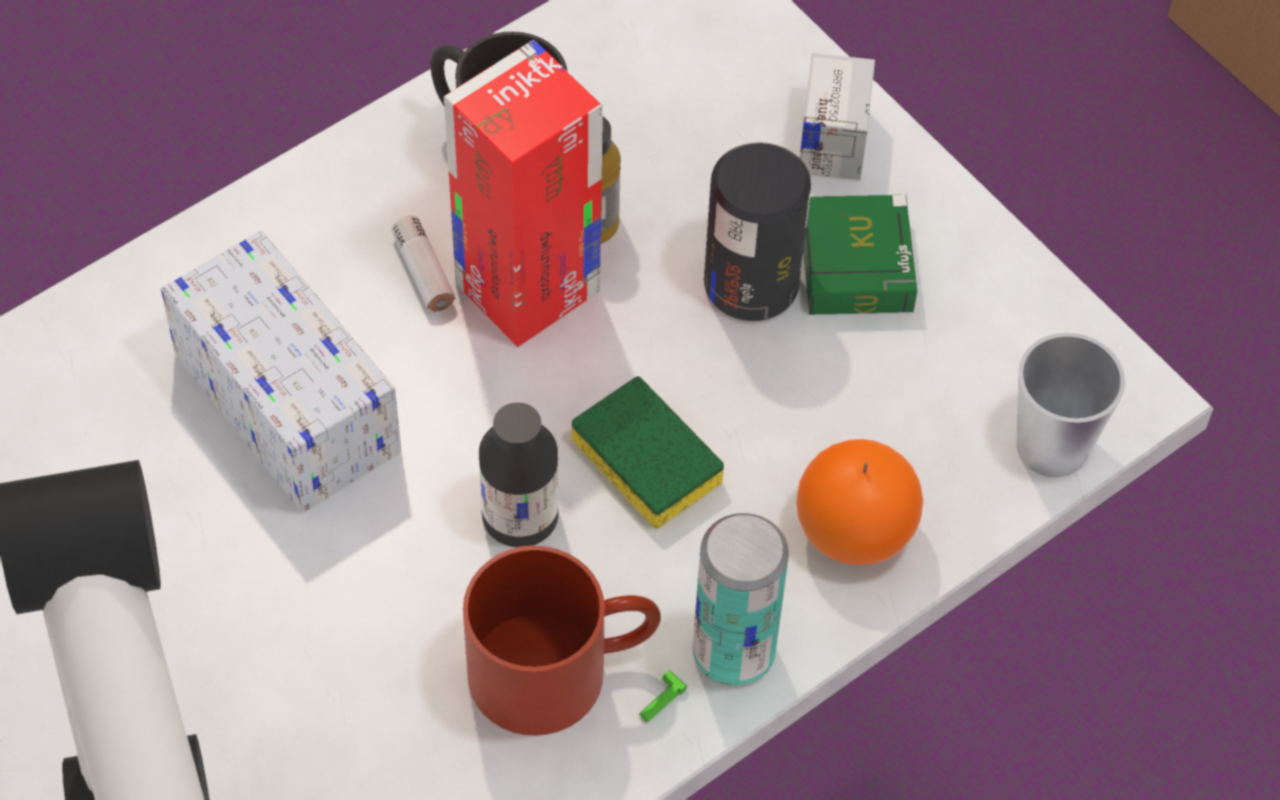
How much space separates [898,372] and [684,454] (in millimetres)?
170

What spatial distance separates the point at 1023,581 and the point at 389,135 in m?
1.099

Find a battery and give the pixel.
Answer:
(423, 263)

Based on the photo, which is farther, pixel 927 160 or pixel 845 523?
pixel 927 160

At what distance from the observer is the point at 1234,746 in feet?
9.023

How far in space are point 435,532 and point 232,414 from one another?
0.515 ft

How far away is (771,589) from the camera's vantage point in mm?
1655

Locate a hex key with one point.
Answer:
(664, 696)

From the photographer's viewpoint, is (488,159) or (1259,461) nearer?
(488,159)

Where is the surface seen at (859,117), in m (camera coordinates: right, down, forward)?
(0.152, -0.196, 1.928)

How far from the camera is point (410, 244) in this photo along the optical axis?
1.908 m

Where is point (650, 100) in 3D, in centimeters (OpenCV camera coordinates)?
(0.8, -21.6, 200.6)

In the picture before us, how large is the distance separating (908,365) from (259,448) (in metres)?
0.440

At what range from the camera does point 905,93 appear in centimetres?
318.3

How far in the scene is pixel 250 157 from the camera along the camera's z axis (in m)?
3.115

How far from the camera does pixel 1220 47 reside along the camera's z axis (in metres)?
3.195

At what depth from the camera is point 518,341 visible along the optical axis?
1.882 m

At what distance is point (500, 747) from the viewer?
172.9 centimetres

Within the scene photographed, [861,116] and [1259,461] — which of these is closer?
[861,116]
